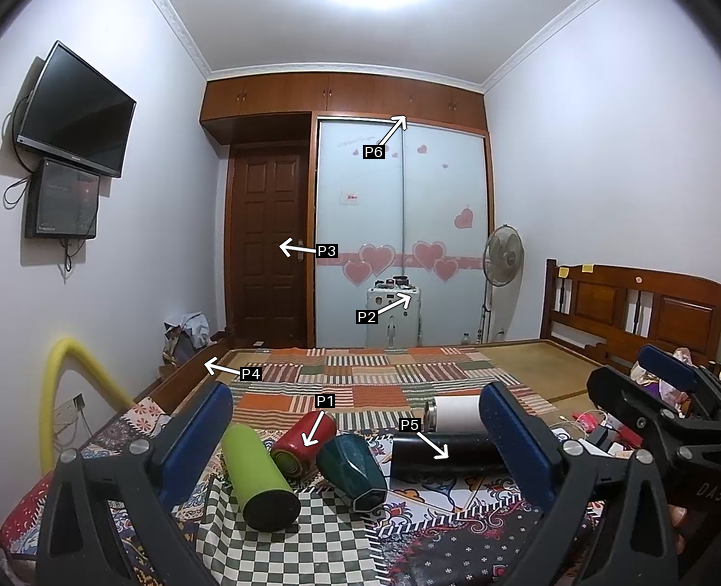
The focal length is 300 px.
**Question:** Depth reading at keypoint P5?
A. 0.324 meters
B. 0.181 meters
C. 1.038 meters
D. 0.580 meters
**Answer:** A

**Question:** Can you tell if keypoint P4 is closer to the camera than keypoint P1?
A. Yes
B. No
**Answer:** B

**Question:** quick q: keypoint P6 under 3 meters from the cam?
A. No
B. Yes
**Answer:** B

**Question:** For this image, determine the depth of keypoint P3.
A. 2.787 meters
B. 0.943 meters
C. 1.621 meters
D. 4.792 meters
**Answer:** A

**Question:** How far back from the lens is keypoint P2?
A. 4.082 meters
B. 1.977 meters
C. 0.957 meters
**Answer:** B

